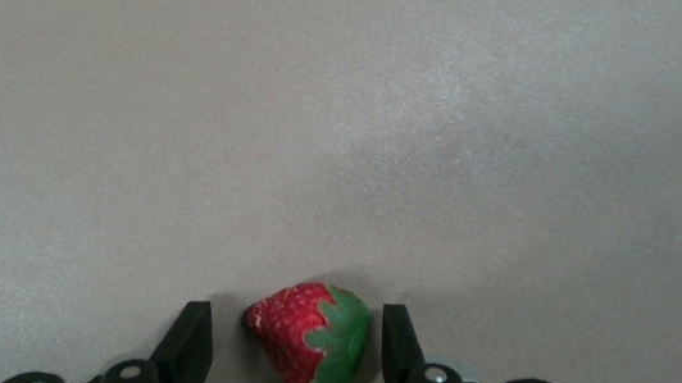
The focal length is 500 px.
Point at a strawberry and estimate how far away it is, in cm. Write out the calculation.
Position in the image: (310, 327)
Edge pixels: (289, 288), (348, 382)
Size in pixels = √((348 − 289)² + (382 − 288)²) = 111 px
True size ≈ 3.1 cm
Depth = focal length × true size ÷ size in pixels = 500 × 3.1 ÷ 111 = 14.0 cm
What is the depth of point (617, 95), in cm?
17.9
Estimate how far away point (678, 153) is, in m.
0.18
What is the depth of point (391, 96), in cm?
17.2
